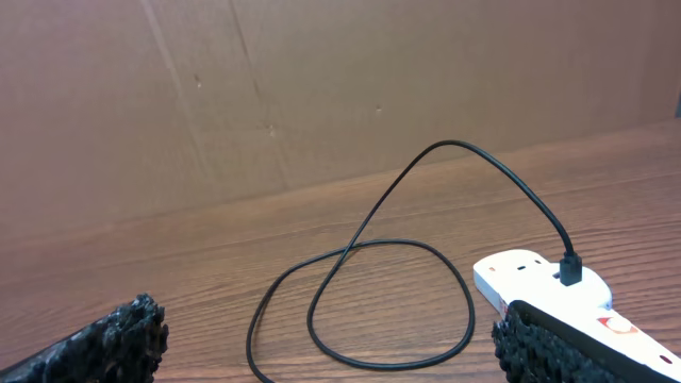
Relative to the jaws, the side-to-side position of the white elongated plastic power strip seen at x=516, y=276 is 16 centimetres to the right.
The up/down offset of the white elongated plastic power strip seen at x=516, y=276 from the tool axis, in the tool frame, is 12 centimetres down.
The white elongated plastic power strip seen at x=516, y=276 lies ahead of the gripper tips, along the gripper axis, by 17 centimetres.
